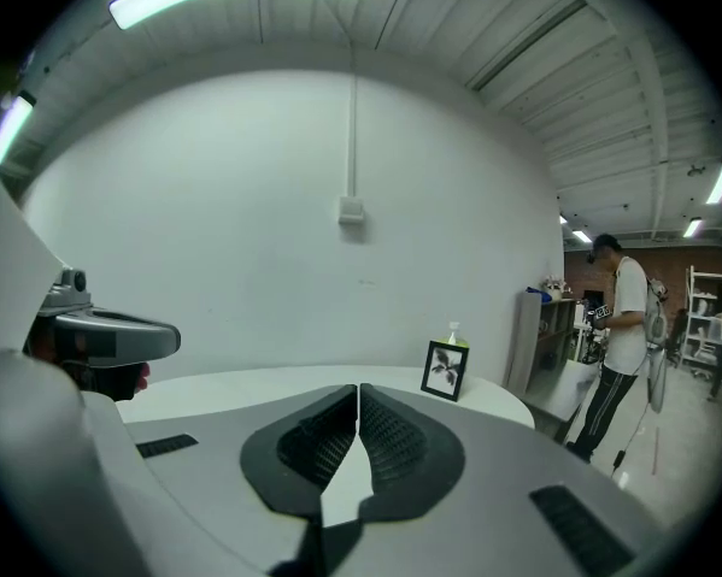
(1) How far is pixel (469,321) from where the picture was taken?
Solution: Approx. 0.85 m
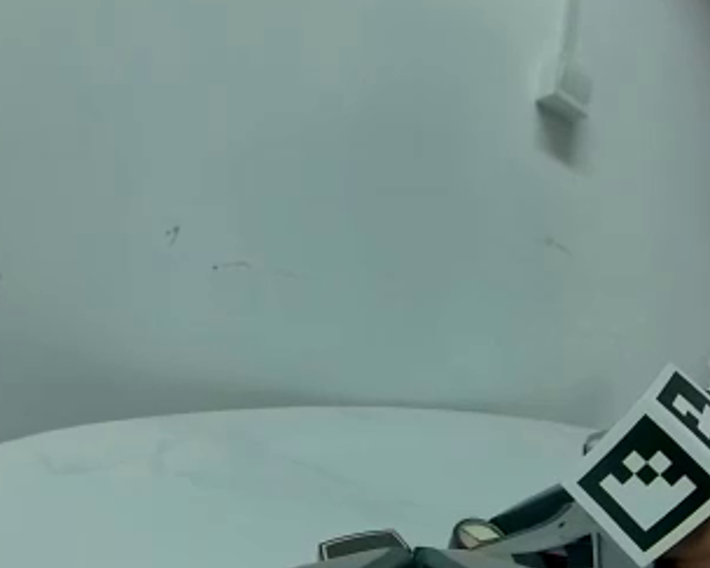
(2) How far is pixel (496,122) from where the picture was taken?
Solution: Approx. 0.54 m
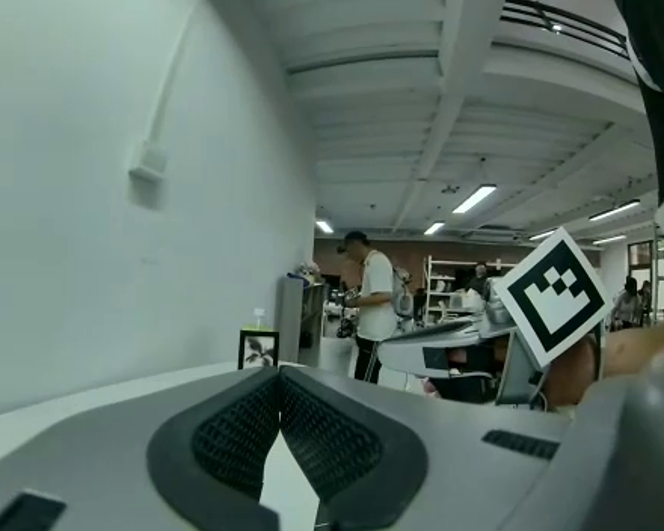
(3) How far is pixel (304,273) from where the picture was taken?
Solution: Approx. 1.80 m
